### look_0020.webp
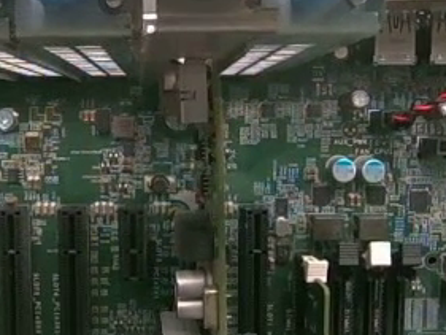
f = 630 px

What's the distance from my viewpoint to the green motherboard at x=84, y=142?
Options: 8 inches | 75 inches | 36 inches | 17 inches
8 inches
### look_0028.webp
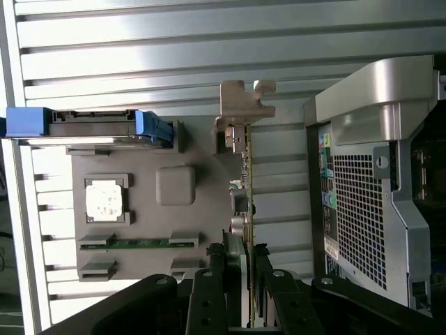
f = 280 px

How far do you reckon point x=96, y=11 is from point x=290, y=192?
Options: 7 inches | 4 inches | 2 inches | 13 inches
13 inches
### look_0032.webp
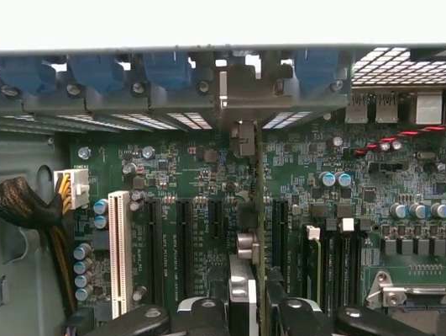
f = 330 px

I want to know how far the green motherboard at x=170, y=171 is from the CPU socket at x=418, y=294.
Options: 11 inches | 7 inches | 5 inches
7 inches
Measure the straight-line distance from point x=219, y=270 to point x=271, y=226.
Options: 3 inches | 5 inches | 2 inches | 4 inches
2 inches
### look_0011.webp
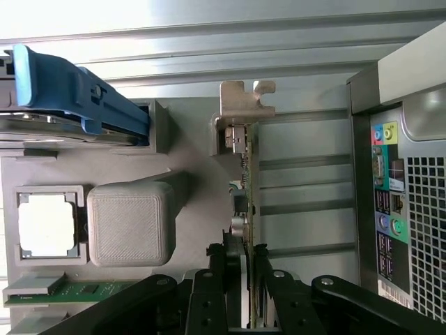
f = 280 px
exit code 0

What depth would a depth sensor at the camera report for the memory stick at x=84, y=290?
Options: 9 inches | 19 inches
9 inches
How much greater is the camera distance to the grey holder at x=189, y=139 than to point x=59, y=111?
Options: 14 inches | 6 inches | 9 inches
6 inches
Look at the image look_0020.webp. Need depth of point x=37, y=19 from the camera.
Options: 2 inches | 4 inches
4 inches
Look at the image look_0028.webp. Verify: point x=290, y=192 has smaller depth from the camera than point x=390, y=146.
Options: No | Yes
No
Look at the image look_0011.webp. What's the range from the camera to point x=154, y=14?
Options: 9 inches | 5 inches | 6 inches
9 inches
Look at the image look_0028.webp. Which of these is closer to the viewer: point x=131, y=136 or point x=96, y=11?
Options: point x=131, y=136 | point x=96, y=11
point x=131, y=136
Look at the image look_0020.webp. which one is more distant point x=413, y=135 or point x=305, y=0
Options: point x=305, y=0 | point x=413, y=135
point x=413, y=135
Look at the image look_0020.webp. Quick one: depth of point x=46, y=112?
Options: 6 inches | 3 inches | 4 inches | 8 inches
8 inches
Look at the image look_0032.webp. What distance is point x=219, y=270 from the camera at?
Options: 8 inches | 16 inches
8 inches
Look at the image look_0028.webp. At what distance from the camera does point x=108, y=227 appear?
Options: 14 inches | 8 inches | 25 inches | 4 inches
14 inches
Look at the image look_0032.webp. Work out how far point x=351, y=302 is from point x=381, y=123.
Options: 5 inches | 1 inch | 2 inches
5 inches
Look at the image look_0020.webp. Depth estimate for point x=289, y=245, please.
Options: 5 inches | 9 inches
9 inches
